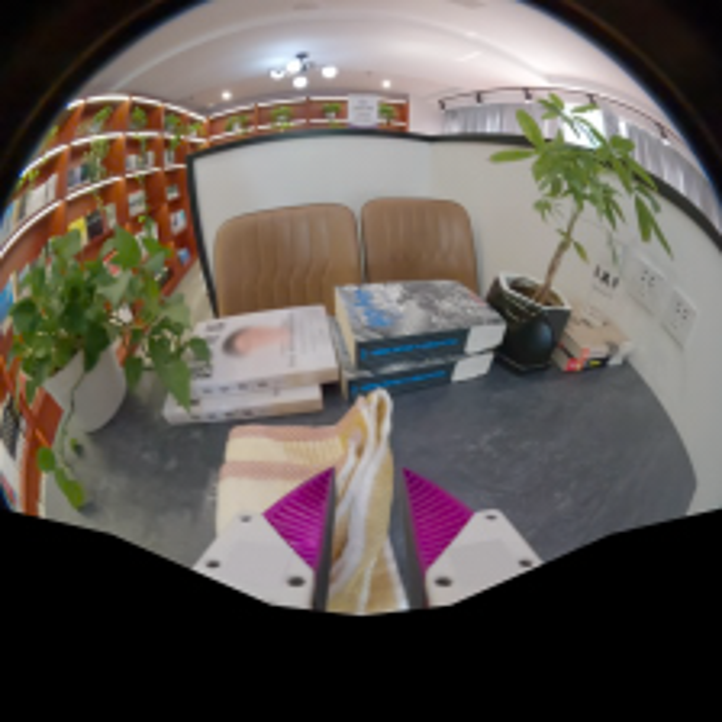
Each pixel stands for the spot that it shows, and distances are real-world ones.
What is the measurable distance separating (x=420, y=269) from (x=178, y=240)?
3.420 metres

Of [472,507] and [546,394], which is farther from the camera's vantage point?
[546,394]

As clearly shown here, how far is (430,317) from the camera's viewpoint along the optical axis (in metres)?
0.337

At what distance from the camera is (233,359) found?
0.329 metres

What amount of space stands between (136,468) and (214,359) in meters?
0.186

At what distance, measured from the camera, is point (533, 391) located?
13.90 inches

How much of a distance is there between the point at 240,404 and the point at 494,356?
37.3 cm

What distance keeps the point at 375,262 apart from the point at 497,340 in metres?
0.589

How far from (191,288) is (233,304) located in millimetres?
2631

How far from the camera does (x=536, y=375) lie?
0.379 metres

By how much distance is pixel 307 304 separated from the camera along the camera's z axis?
2.630 ft

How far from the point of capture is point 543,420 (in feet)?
1.025

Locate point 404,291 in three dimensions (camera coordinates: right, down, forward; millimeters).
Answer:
(61, -97, 389)

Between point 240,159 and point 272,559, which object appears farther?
point 240,159

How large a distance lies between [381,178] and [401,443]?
1.254 m

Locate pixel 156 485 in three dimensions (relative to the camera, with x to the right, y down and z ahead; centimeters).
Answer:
(-23.8, 14.5, 23.5)

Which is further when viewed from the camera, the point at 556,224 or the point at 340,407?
the point at 556,224

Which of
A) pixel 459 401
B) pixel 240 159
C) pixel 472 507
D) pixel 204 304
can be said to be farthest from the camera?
pixel 204 304

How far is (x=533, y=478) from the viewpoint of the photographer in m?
0.251

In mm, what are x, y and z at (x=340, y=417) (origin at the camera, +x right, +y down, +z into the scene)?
(-25, 67, 325)

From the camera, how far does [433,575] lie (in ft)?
0.208

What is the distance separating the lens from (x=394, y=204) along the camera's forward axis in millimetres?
797

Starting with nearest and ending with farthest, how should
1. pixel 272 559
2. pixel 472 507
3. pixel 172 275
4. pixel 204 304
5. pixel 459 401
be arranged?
pixel 272 559 < pixel 472 507 < pixel 459 401 < pixel 204 304 < pixel 172 275
